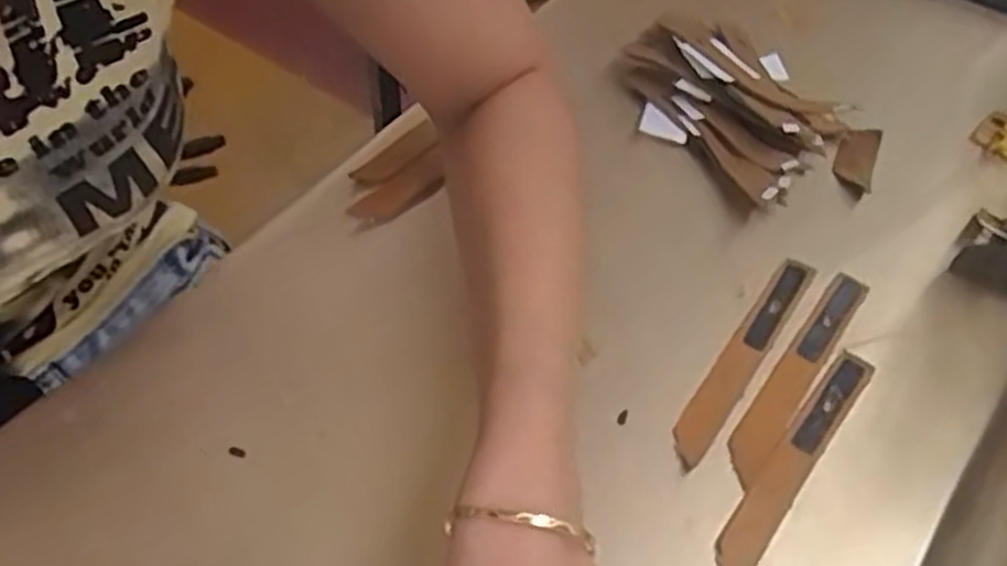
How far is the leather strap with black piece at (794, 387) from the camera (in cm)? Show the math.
Opposite edges: (858, 280), (735, 471)
Real span ≈ 10.1 cm
Apparent span = √((858 − 735)² + (471 − 280)²) = 227 px
Focal length ≈ 870 px
Depth = focal length × real span ÷ apparent span = 870 × 10.1 ÷ 227 = 38.7 cm
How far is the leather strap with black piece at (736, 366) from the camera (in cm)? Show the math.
Opposite edges: (803, 263), (678, 457)
Real span ≈ 10.4 cm
Apparent span = √((803 − 678)² + (457 − 263)²) = 231 px
Depth = focal length × real span ÷ apparent span = 870 × 10.4 ÷ 231 = 39.2 cm
